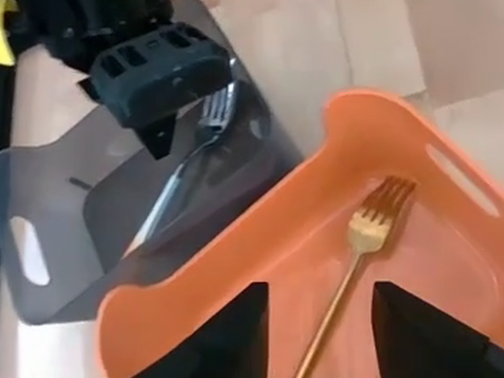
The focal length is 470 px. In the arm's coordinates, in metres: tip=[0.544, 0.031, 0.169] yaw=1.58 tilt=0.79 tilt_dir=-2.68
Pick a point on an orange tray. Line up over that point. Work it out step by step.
Orange tray: at (487, 215)
Spot straight below the gripper: (420, 348)
Error right in the picture ≈ 0.044 m
Error up in the picture ≈ 0.055 m
Picture right, in the arm's axes = (cos(yaw), sin(yaw)) = (cos(1.58), sin(1.58)) = (-0.009, 1.000)
Picture up, in the arm's axes = (-sin(yaw), cos(yaw)) = (-1.000, -0.009)
Move = error right × picture right + error up × picture up = 0.044 × (-0.009, 1.000) + 0.055 × (-1.000, -0.009) = (-0.055, 0.044) m
Target = tip + move = (0.544, 0.031) + (-0.055, 0.044) = (0.489, 0.075) m
Distance to move = √((-0.055)² + 0.044²) = 0.070 m
Already lined up (within 0.02 m)? 0.070 ≥ 0.02, so no
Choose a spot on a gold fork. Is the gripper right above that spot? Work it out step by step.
Gold fork: at (351, 279)
Spot straight below the gripper: (420, 348)
Error right in the picture ≈ -0.036 m
Error up in the picture ≈ 0.041 m
Picture right, in the arm's axes = (cos(yaw), sin(yaw)) = (cos(1.58), sin(1.58)) = (-0.009, 1.000)
Picture up, in the arm's axes = (-sin(yaw), cos(yaw)) = (-1.000, -0.009)
Move = error right × picture right + error up × picture up = -0.036 × (-0.009, 1.000) + 0.041 × (-1.000, -0.009) = (-0.041, -0.036) m
Target = tip + move = (0.544, 0.031) + (-0.041, -0.036) = (0.503, -0.005) m
Distance to move = √((-0.041)² + (-0.036)²) = 0.055 m
Lined up (within 0.02 m)? 0.055 ≥ 0.02, so no
